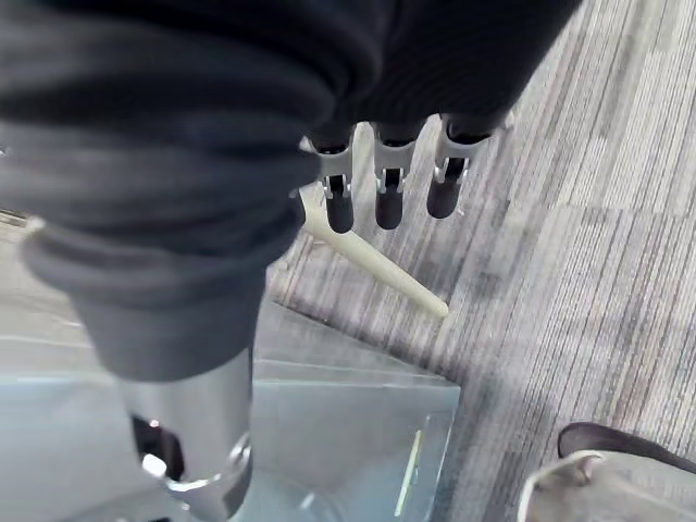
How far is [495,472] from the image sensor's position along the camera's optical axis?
0.482 m

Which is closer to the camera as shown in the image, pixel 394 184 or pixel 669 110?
pixel 394 184

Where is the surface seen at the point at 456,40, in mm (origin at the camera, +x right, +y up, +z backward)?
(23, 44, -63)

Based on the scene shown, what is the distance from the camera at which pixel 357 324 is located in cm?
65.9

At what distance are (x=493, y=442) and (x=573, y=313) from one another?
0.215m

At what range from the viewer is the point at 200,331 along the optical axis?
0.183ft

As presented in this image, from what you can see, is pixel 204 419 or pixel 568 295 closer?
pixel 204 419

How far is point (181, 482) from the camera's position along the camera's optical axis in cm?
6.9

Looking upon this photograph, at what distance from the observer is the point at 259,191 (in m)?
0.054

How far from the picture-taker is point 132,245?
1.96 inches

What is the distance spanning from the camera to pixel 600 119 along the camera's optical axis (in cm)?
53.4

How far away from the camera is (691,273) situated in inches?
16.93

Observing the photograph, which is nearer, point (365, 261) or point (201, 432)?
point (201, 432)

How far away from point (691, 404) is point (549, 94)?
19.75 inches

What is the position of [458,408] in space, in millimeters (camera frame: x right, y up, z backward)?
(195, -201, -529)

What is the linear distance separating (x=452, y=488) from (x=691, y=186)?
0.528m

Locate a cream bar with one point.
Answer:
(374, 268)

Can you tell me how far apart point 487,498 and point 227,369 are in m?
0.557
